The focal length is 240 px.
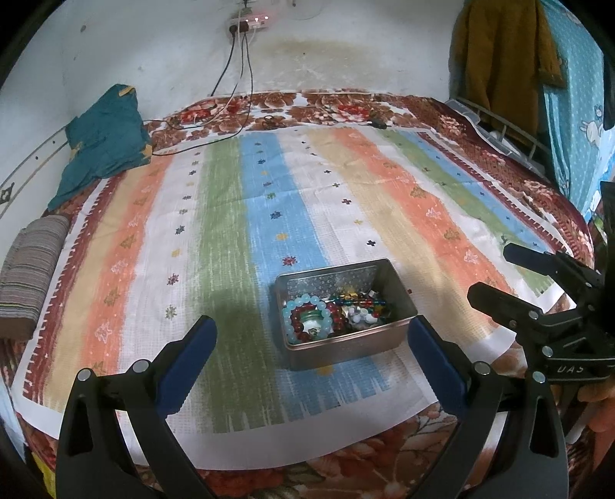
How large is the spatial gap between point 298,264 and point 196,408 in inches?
9.93

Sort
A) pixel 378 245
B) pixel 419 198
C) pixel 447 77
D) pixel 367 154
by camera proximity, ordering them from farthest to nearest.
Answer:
pixel 447 77 → pixel 367 154 → pixel 419 198 → pixel 378 245

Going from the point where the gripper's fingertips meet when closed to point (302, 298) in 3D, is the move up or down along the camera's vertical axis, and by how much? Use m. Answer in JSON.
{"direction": "down", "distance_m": 0.023}

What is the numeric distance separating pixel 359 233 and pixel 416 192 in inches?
9.08

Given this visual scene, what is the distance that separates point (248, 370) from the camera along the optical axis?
0.242 metres

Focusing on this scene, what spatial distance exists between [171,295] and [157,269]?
68mm

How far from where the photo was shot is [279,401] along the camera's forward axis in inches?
8.51

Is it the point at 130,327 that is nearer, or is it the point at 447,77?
the point at 130,327

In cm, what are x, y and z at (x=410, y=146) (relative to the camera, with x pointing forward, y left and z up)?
(72.9, -35.2, 38.0)

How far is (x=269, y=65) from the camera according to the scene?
798 mm

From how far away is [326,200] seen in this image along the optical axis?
1.541 ft

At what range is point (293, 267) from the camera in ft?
1.175

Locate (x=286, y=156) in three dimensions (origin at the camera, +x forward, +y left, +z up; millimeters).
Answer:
(604, 69, 264)

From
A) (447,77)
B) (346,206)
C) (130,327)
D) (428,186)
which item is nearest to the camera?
(130,327)

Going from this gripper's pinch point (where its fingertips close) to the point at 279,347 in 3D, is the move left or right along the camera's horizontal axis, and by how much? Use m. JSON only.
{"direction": "left", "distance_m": 0.039}

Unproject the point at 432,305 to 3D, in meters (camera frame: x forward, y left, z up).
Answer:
(0.304, -0.174, -0.076)

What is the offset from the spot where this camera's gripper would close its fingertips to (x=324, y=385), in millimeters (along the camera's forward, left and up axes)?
(101, -14, -112)

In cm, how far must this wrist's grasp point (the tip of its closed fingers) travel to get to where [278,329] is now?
16.9

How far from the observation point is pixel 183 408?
0.196 meters

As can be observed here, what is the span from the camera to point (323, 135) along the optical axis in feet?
2.379

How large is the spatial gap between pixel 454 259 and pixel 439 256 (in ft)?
0.112

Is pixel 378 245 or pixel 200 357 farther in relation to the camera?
pixel 378 245

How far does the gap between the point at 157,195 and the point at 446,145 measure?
1.066m

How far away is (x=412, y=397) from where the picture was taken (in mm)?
208

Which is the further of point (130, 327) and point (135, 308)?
point (135, 308)

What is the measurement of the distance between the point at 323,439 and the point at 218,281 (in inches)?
9.98

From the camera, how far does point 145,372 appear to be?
6.1cm
